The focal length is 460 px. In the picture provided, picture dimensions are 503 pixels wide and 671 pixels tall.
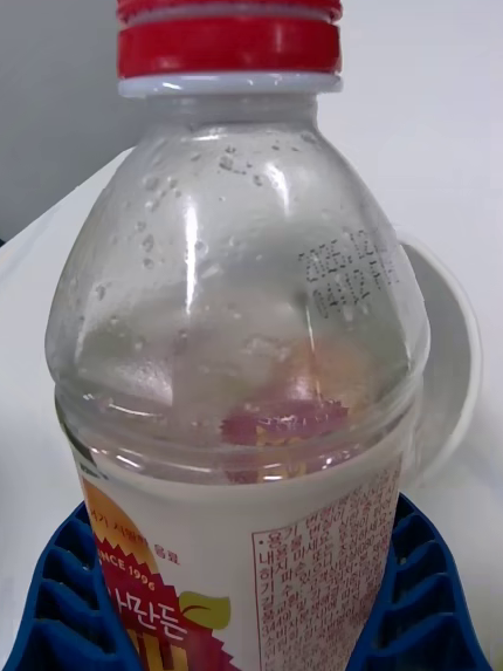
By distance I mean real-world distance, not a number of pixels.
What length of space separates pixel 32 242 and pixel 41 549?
1.549ft

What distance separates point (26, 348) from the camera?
0.64 m

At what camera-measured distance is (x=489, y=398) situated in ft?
1.48

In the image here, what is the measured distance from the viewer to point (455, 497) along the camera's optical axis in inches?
16.58

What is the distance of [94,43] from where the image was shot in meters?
0.74

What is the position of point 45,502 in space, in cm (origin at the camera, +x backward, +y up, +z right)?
(-51.8, -19.3, -23.8)

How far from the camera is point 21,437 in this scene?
22.34 inches

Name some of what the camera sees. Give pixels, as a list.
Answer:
- clear bottle (247, 315)

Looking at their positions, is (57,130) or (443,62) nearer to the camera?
(443,62)

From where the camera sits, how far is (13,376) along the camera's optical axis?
0.62 meters

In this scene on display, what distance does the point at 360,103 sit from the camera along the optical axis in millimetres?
676

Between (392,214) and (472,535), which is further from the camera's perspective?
(392,214)

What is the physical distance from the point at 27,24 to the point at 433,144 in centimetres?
61.8

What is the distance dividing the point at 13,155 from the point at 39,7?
23.3cm

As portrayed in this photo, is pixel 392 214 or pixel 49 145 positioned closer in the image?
pixel 392 214

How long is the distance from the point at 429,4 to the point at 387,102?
8.61 inches

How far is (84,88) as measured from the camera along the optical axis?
780 mm

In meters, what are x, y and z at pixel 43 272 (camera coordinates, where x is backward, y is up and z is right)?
(-0.697, 0.097, -0.318)
